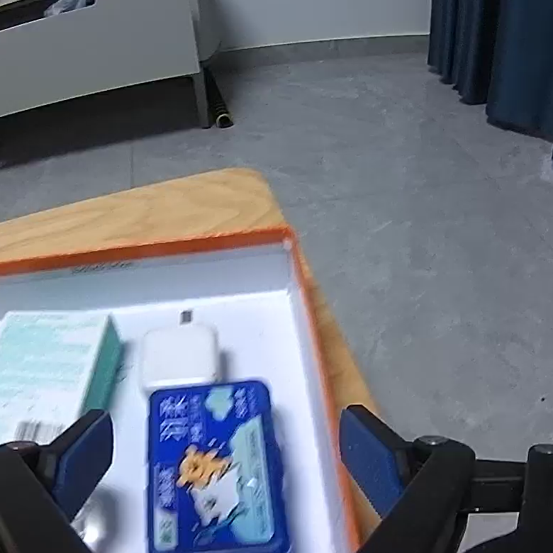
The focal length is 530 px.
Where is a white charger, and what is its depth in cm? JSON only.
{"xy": [179, 357], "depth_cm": 27.1}
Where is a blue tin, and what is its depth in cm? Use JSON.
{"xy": [215, 467], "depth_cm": 21.9}
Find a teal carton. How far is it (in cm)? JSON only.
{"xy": [41, 382], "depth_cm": 26.3}
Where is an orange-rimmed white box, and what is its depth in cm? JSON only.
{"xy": [310, 318], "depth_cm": 26.1}
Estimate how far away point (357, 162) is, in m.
1.16
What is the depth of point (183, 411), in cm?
24.1
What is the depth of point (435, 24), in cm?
135.9
